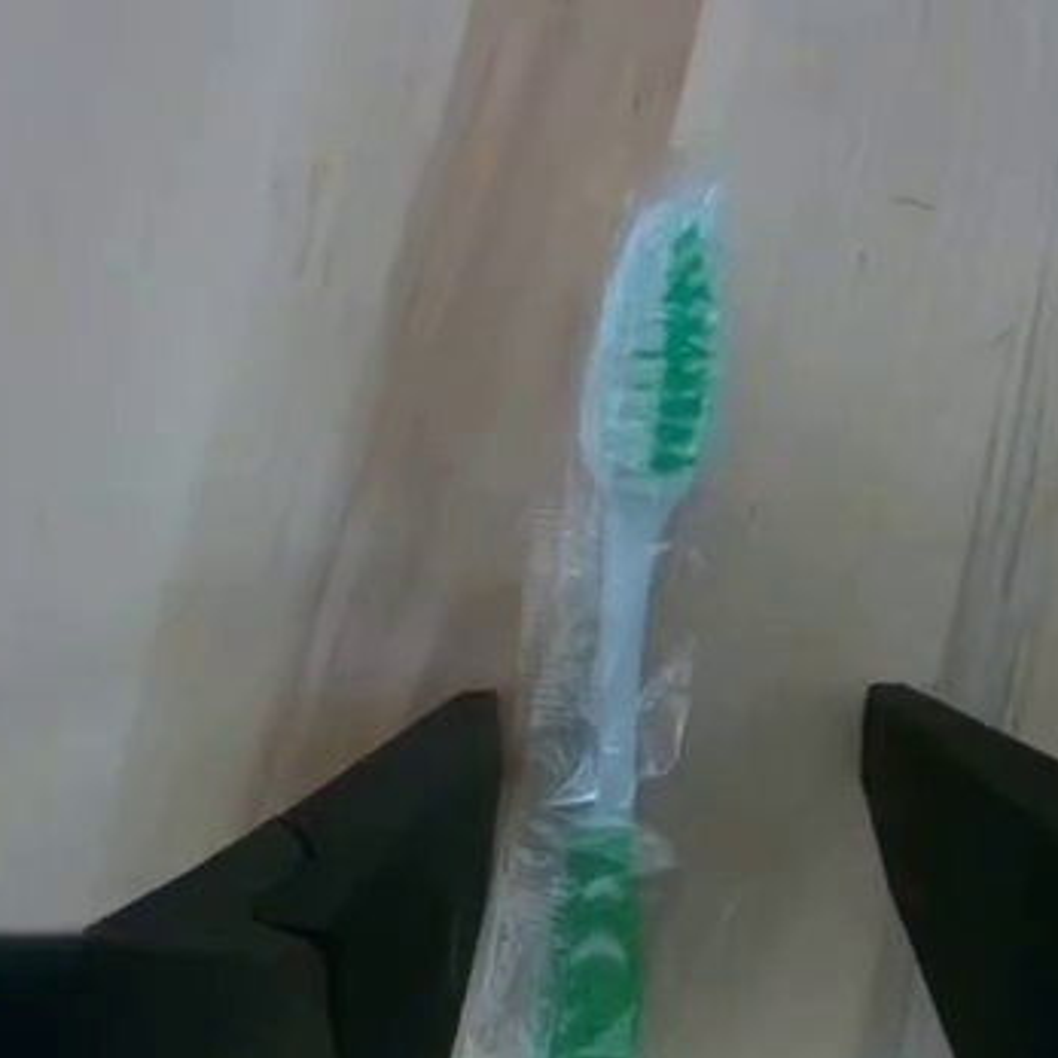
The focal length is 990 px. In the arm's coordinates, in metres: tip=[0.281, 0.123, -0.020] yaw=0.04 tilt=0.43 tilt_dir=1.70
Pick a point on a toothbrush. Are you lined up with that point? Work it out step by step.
Toothbrush: pixel (660, 343)
Where the gripper would land: (692, 724)
Gap right in the image ~ -0.003 m
Gap up in the image ~ 0.040 m
Image right, in the arm's axes = (cos(yaw), sin(yaw)) = (cos(0.04), sin(0.04)) = (0.999, 0.040)
Image up, in the arm's axes = (-sin(yaw), cos(yaw)) = (-0.040, 0.999)
Move = gap right * image right + gap up * image up = -0.003 * (0.999, 0.040) + 0.040 * (-0.040, 0.999) = (-0.005, 0.040) m
Target = tip + move = (0.281, 0.123) + (-0.005, 0.040) = (0.276, 0.163) m
Length of the move = sqrt((-0.005)**2 + 0.040**2) = 0.040 m
Lined up (within 0.02 m)? 0.040 >= 0.02, so no
